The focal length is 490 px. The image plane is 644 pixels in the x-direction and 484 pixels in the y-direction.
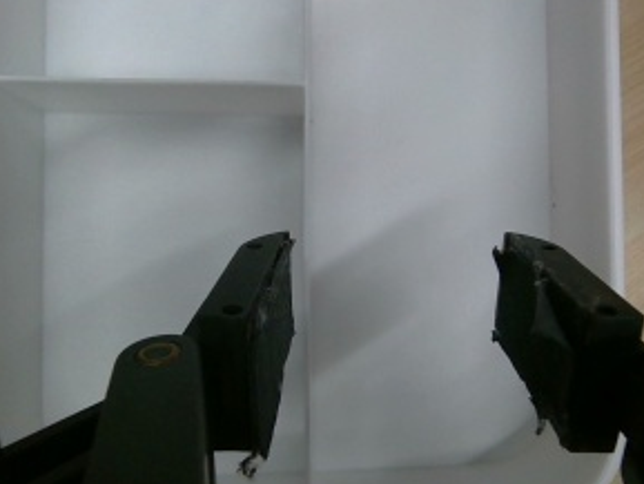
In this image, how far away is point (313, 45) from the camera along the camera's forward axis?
0.147 m

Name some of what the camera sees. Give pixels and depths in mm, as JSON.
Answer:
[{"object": "white divided tray", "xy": [431, 114], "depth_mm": 146}]

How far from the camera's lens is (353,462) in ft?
0.467

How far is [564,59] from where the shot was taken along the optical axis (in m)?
0.138

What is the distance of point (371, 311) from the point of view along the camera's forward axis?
144 millimetres

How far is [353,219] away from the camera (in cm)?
14.5

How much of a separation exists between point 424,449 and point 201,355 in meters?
0.096

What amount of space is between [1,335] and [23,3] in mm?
89

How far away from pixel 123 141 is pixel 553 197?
0.425ft

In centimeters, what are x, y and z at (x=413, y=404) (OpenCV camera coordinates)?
(2.8, 4.9, 14.3)

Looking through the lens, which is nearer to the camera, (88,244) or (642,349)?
(642,349)

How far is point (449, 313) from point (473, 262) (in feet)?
0.057

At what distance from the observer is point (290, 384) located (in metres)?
0.144

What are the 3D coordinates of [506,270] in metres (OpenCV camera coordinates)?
(0.037, 0.006, 0.094)

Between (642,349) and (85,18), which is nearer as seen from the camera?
(642,349)

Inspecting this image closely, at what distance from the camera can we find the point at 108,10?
146 millimetres

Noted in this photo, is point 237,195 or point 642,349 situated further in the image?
point 237,195

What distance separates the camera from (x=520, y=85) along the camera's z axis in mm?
147
